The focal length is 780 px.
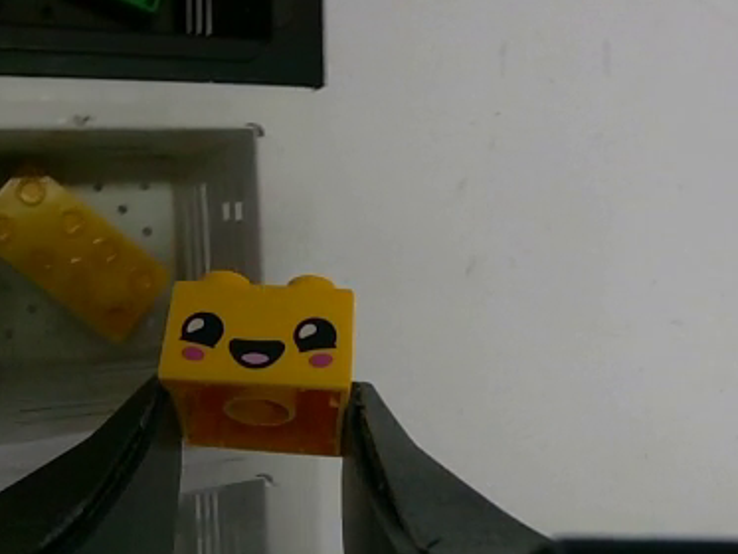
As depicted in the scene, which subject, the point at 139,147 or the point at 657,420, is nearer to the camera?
the point at 139,147

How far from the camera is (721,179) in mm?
457

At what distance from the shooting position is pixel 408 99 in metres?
0.36

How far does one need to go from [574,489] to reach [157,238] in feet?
0.89

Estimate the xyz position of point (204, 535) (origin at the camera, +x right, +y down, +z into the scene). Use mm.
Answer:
(-58, 91, 264)

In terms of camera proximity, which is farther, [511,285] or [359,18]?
[511,285]

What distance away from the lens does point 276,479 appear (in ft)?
0.67

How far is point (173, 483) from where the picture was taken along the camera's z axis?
12.9 cm

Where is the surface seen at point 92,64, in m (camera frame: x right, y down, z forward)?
(-0.064, -0.049, 0.176)

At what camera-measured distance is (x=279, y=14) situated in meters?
0.20

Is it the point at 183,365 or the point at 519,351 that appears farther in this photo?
the point at 519,351

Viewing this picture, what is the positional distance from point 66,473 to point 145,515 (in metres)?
0.02

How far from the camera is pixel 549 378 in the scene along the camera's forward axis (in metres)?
0.41

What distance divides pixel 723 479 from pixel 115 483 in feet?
1.54

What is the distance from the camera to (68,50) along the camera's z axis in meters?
0.17

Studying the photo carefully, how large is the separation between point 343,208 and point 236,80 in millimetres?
162

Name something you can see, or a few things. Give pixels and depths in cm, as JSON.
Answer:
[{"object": "yellow face brick", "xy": [258, 357], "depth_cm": 12.7}, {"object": "white bin", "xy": [40, 367], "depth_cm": 26.2}, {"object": "long yellow brick", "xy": [70, 254], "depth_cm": 25.3}]

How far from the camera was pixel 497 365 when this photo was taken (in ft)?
1.30
